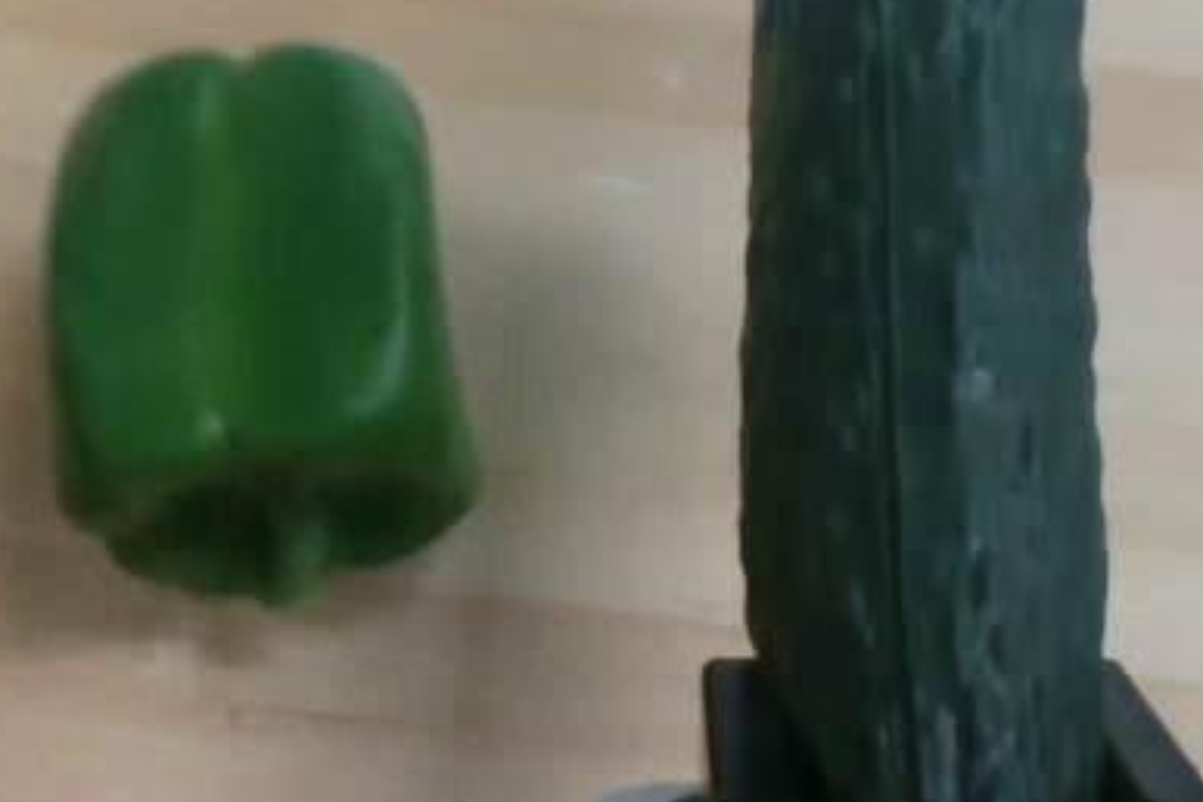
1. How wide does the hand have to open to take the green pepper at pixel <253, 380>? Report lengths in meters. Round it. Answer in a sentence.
From the image, the width of the green pepper at pixel <253, 380> is estimated at 0.06 meters.
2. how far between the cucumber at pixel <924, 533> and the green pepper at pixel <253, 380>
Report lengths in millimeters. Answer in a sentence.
The real-world distance between the cucumber at pixel <924, 533> and the green pepper at pixel <253, 380> is approximately 155 millimeters.
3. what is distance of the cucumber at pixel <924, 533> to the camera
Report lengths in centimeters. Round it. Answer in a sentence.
From the viewpoint of this photo, the cucumber at pixel <924, 533> is 15 centimeters away.
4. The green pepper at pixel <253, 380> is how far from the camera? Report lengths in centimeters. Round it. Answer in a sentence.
The green pepper at pixel <253, 380> lies at roughly 28 centimeters from the camera.
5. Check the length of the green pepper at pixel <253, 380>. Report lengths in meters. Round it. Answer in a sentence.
In the real world, the longest dimension of the green pepper at pixel <253, 380> is about 0.09 meters.
